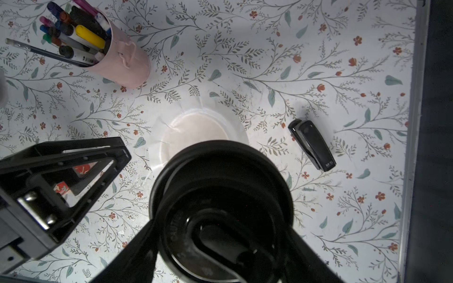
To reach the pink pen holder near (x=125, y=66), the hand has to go left.
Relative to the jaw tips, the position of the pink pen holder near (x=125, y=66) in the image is higher.
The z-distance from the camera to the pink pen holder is 295 mm.
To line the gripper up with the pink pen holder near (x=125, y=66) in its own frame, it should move 178 mm to the left and 69 mm up.
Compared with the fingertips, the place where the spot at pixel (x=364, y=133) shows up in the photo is higher.
